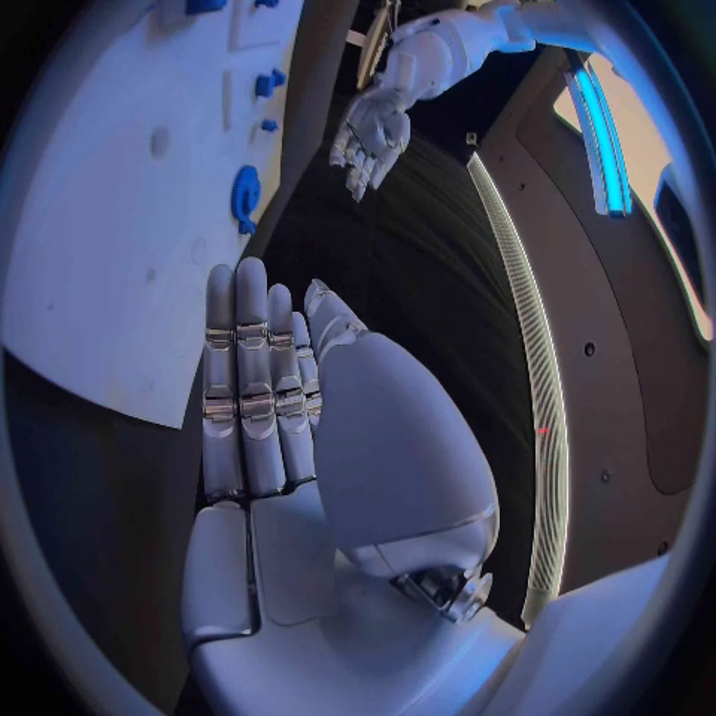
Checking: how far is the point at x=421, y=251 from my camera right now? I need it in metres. ~0.978 m
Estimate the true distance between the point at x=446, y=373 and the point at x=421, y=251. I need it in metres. ~0.536 m
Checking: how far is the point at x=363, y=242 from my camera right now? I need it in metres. ~0.827 m
